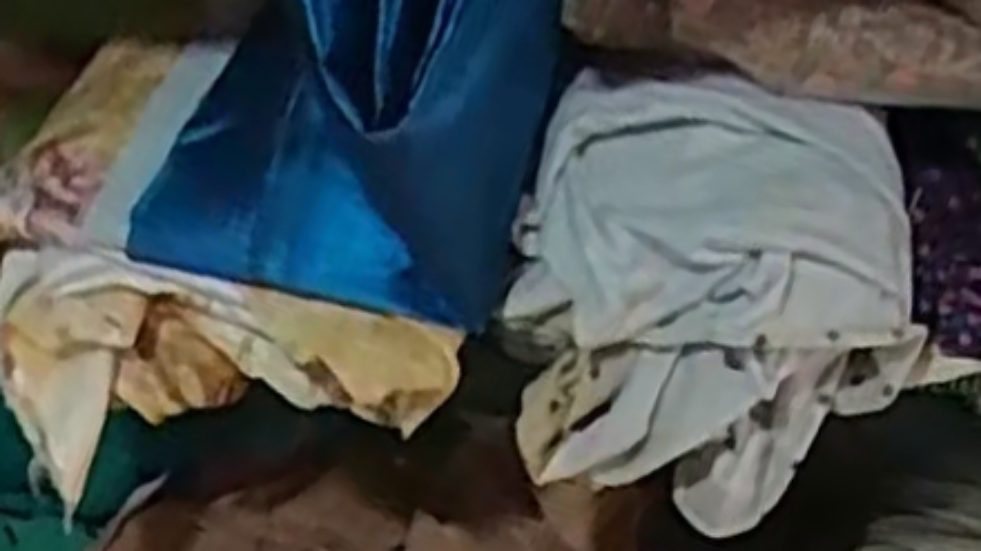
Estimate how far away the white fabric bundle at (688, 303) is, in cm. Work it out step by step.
Edges: (711, 73), (711, 539)
Physical span ≈ 22.4 cm
Span in pixels = 539 - 73 = 466 px
Focal length ≈ 1510 px
Distance = focal length × physical span / span in pixels = 1510 × 22.4 / 466 = 72.6 cm
